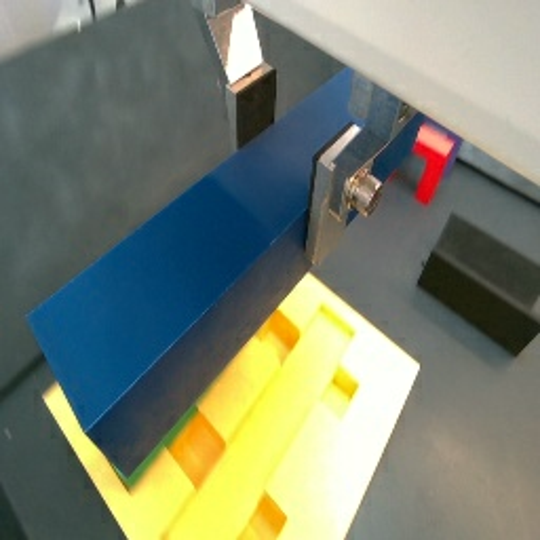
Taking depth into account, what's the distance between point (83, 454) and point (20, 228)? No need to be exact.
19 cm.
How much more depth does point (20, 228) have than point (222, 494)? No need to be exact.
8 cm.
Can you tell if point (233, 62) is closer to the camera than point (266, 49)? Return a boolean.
True
